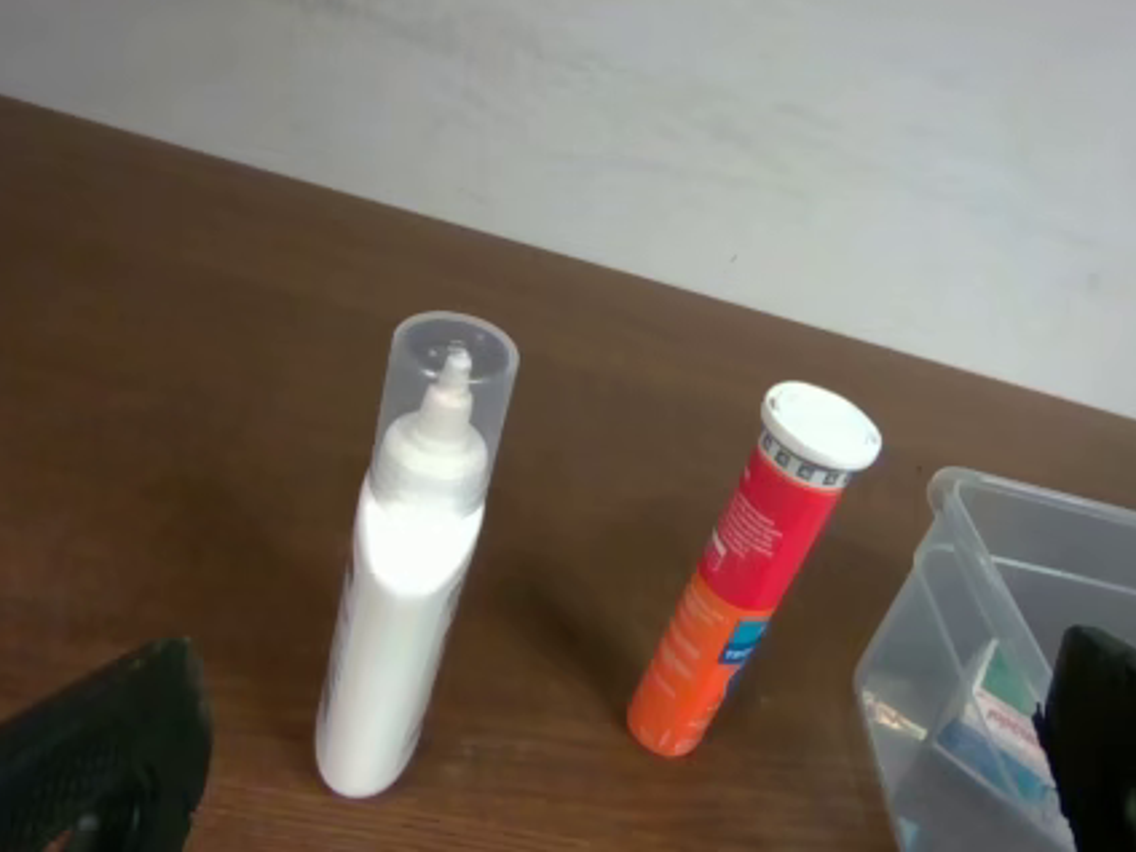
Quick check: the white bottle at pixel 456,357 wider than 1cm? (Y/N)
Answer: Y
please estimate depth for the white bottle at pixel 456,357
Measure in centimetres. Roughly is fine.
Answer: About 20cm
